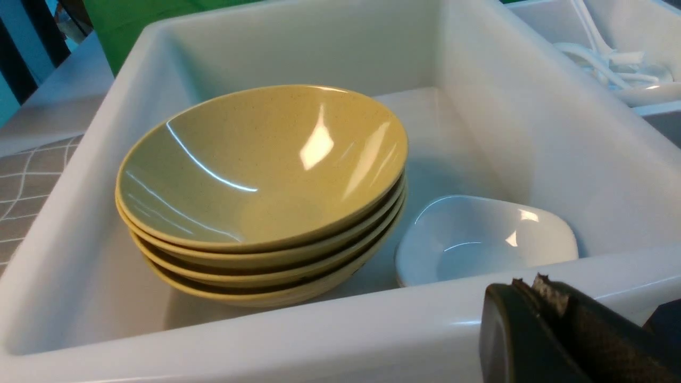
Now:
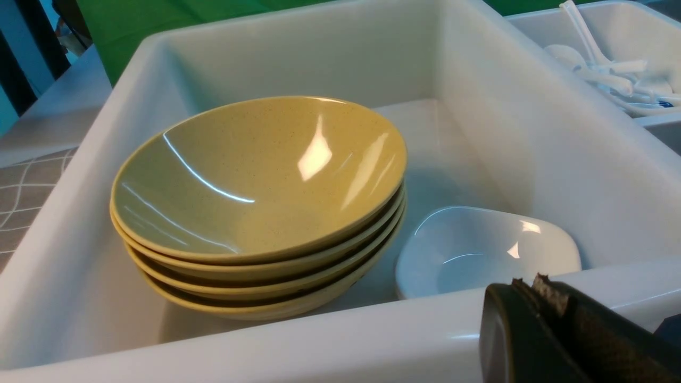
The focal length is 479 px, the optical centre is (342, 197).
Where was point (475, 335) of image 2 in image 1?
[476, 323]
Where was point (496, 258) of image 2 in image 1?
[494, 246]
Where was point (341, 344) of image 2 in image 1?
[344, 330]
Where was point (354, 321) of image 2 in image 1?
[356, 308]
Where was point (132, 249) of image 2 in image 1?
[137, 237]
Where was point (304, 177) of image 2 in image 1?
[306, 167]
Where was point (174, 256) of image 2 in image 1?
[179, 244]
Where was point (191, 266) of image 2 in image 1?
[196, 254]
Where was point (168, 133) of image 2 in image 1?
[171, 122]
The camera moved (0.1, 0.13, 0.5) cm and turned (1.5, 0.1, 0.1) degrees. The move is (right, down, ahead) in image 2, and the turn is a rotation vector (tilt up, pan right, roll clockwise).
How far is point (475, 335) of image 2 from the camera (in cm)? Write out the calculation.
Same point in image 1: (476, 323)
Lens distortion: small
With the camera's turn undone = (476, 323) rotated by (-1.5, -0.1, -0.1) degrees = (476, 336)
Disparity in x = 476 − 475 = 1 px, too small to triangulate
Depth by eye ≈ 19.9 cm
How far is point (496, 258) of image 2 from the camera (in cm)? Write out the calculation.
Same point in image 1: (494, 246)
Lens distortion: small
With the camera's turn undone = (494, 246) rotated by (-1.5, -0.1, -0.1) degrees = (494, 258)
Disparity in x = 494 − 496 = -2 px, too small to triangulate
Depth by eye ≈ 39.5 cm
